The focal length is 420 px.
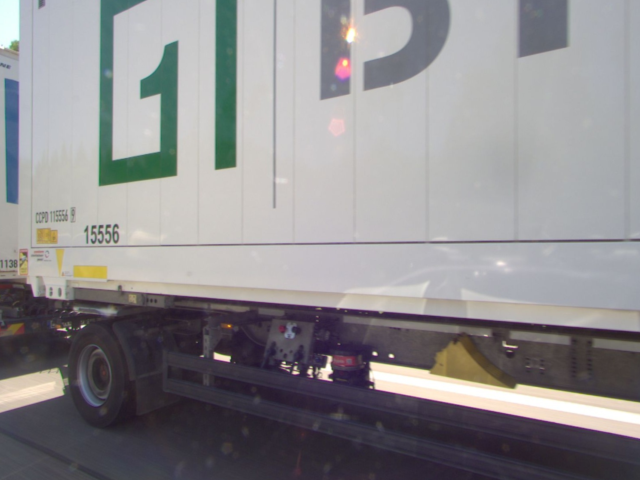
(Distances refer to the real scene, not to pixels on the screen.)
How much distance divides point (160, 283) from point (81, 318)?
3.10 m

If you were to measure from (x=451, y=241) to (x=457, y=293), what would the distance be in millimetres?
241

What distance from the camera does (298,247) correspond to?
8.10 feet

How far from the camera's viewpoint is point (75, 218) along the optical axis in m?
3.66

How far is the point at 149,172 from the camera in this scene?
3.21m

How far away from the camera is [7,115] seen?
16.3 feet

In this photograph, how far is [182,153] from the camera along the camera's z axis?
3.01 meters

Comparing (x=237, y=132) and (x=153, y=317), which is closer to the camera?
(x=237, y=132)

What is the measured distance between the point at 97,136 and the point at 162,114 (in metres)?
0.82

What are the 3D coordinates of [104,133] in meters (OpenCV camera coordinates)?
(-1.78, -0.84, 3.50)

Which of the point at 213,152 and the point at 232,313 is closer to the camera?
the point at 213,152

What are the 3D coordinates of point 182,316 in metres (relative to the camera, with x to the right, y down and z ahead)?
(-1.05, 0.56, 3.22)

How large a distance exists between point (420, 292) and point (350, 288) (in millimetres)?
387

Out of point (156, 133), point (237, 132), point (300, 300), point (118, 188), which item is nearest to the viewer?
point (300, 300)

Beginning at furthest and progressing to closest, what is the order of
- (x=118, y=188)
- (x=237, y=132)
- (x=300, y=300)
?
(x=118, y=188)
(x=237, y=132)
(x=300, y=300)

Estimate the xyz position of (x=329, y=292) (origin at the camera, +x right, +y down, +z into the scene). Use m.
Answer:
(0.05, 0.29, 2.37)

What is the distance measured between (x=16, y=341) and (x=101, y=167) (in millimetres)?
2791

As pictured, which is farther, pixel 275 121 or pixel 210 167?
pixel 210 167

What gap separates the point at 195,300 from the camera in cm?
300

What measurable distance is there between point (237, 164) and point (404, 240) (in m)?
1.21

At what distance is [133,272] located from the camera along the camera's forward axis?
3.27m

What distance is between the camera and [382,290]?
220 centimetres

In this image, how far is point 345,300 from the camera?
7.78ft
